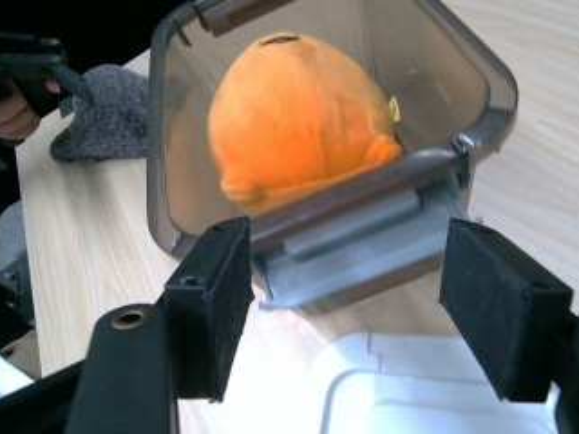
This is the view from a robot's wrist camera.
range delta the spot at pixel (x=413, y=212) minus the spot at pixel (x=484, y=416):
-4 cm
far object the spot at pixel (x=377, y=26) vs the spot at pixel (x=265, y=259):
the spot at pixel (x=377, y=26)
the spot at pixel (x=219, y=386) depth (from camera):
8 cm
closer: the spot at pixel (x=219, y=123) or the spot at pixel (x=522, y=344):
the spot at pixel (x=522, y=344)
